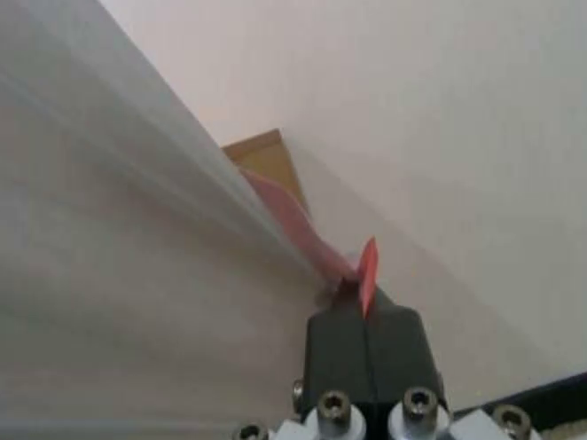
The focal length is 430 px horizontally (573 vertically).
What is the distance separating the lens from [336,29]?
57.6 centimetres

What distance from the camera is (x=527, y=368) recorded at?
1.882 ft

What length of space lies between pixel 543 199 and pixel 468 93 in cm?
14.0

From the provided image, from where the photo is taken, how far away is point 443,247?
1.907 feet

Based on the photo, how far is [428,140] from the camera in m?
0.562

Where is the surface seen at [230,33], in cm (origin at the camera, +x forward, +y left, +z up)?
(62.4, 8.7, 19.5)

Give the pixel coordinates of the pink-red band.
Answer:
(367,271)

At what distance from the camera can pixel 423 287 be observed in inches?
23.62

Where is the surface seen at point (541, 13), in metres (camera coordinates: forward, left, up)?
(0.495, -0.292, 0.182)

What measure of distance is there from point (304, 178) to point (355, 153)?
0.079 metres

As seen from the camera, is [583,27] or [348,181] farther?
[348,181]

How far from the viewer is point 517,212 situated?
54.2cm

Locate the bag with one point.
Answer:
(77, 293)

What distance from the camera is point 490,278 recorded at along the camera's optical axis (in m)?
0.567

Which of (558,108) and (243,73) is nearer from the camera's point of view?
(558,108)

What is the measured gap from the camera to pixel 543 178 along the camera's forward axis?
52.5 centimetres

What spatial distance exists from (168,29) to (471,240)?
1.591 ft

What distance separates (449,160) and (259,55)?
28.1cm
